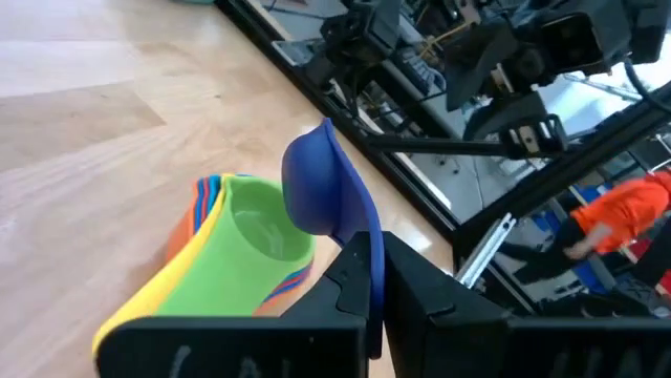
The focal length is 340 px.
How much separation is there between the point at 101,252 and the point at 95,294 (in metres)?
0.025

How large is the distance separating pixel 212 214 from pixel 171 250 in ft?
0.208

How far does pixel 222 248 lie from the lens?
166 millimetres

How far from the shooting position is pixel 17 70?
22.6 cm

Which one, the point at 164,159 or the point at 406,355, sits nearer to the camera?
the point at 406,355

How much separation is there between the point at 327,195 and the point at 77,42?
0.945ft

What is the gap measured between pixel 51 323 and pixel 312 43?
0.500 metres

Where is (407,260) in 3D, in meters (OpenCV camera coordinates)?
(0.017, 0.017, 0.082)

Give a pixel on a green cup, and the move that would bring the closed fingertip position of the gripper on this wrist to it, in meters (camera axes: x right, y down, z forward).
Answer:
(257,225), offset (-0.062, 0.002, 0.108)

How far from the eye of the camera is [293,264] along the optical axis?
7.67 inches

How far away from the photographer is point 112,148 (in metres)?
0.239

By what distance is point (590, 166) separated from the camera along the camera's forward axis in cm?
45.7

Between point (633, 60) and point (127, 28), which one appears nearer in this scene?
point (633, 60)

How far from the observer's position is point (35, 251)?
17.0 centimetres

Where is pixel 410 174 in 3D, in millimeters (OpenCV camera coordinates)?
(127, -30, 596)

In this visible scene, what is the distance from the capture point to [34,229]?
176 millimetres

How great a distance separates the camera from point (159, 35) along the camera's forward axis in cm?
36.9

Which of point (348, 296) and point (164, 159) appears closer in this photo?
point (348, 296)
